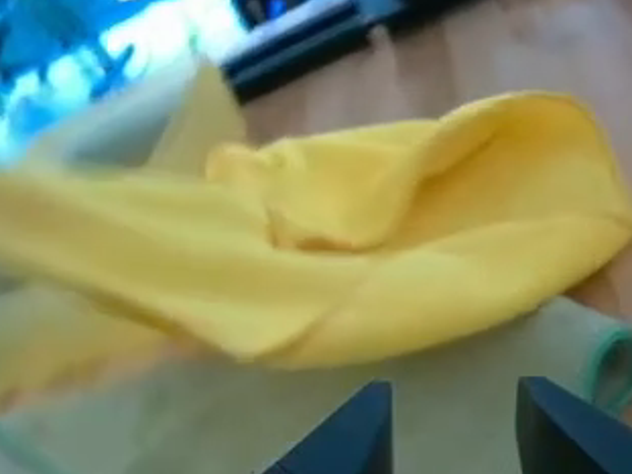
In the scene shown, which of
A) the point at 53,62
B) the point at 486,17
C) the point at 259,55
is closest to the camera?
the point at 486,17

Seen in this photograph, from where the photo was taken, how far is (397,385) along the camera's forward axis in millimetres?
260

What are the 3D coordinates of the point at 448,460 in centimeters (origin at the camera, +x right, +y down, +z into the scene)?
(4.7, 7.9, 22.3)

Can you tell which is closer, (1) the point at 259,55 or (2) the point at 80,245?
(2) the point at 80,245

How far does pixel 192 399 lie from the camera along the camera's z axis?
0.33 m

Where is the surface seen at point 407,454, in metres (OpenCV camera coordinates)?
(0.034, 0.080, 0.234)

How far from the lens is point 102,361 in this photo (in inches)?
16.06

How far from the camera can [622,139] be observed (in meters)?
0.32

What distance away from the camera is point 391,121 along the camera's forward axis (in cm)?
45.9

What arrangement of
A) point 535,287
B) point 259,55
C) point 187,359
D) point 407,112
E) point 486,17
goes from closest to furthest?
1. point 535,287
2. point 187,359
3. point 407,112
4. point 486,17
5. point 259,55

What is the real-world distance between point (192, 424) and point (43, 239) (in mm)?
133

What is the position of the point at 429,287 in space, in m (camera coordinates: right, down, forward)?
(0.041, 0.018, 0.231)

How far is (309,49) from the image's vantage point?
0.57 m

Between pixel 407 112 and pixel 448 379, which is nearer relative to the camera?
pixel 448 379

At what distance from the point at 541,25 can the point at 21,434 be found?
0.41 m

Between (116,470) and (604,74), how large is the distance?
0.33 metres

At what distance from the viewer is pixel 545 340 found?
0.23m

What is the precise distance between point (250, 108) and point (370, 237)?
0.32 meters

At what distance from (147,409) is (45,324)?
9.0 centimetres

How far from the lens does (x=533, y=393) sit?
94mm

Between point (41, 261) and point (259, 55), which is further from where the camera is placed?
point (259, 55)

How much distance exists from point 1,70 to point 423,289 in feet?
14.57

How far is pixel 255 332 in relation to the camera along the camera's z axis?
0.702ft
